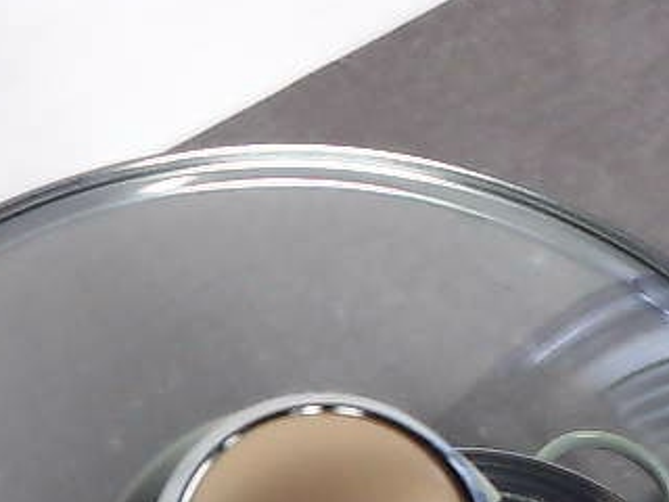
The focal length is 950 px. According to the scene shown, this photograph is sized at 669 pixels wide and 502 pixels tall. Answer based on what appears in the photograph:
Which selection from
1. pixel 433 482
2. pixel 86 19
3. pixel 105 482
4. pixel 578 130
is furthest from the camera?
pixel 578 130

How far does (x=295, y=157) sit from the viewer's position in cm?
20.0

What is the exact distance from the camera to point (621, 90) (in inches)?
31.83

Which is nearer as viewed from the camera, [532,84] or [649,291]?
[649,291]

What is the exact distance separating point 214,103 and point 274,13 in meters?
0.089

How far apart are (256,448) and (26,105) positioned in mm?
653

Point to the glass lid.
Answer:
(61, 367)

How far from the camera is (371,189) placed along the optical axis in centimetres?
20.9

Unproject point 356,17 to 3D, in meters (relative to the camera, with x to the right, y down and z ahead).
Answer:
(0.019, -0.204, 0.860)

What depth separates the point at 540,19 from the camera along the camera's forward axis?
34.84 inches

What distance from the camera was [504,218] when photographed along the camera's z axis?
0.209m

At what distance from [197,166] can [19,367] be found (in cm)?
37.1

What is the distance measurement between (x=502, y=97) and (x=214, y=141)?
0.248m

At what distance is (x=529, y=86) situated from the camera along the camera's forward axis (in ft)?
2.710

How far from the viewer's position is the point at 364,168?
0.201 meters

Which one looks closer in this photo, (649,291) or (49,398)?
(649,291)

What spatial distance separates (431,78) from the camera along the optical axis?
0.851m

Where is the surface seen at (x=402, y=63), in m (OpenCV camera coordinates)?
(0.061, -0.166, 0.870)
